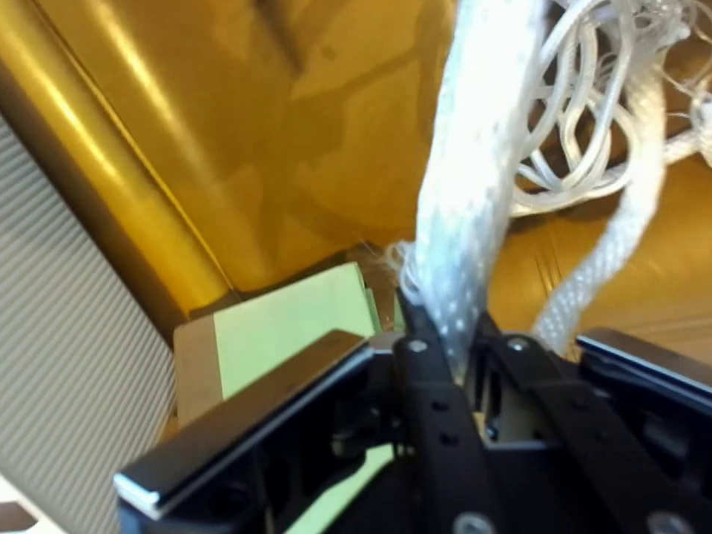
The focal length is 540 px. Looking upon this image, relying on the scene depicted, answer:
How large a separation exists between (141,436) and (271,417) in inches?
12.35

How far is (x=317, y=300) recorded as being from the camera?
348 mm

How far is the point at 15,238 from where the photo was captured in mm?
313

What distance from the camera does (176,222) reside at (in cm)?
37.0

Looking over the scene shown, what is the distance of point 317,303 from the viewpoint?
1.137 feet

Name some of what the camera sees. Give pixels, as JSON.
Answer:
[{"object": "white rope", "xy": [472, 177]}]

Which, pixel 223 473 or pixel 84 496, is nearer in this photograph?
pixel 223 473

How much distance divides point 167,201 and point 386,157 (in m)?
0.150

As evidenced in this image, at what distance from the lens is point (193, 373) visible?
35.8cm

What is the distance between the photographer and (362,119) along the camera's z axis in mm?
322

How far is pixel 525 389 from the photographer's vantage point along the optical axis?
0.110 metres

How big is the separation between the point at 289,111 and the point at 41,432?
0.754 ft

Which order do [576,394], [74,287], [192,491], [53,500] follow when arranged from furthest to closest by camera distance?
[74,287], [53,500], [576,394], [192,491]

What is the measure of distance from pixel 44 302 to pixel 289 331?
147 millimetres

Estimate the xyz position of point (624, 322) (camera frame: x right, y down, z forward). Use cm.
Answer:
(17.8, 3.7, 36.5)

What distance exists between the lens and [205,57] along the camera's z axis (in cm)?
31.1

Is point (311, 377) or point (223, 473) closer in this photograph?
point (223, 473)

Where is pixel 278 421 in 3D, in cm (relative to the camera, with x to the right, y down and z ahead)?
(-1.4, 2.9, 10.1)
